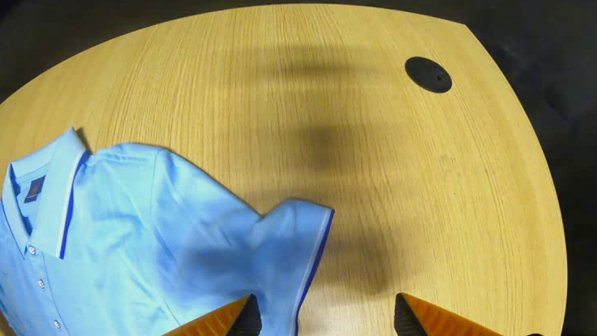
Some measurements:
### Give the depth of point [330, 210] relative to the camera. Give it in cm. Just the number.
16.7

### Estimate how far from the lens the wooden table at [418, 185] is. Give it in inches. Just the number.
6.8

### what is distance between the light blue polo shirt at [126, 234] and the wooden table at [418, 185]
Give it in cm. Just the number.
22.2

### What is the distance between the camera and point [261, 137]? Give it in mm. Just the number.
185

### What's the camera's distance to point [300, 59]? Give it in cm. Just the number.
21.6

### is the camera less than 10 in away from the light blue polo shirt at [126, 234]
yes

